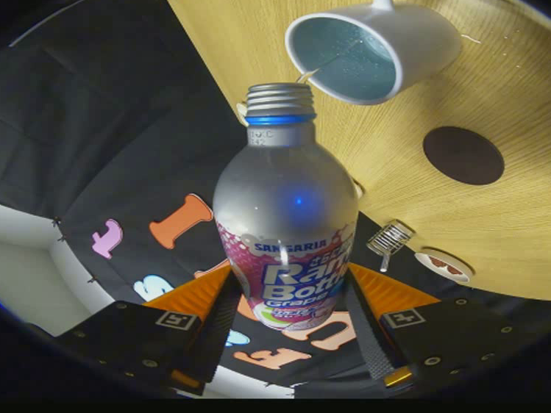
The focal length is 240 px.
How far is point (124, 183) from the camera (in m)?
0.660
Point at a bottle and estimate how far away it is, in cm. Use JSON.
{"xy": [285, 208], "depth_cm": 8.5}
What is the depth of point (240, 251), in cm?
9.7
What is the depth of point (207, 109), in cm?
65.8
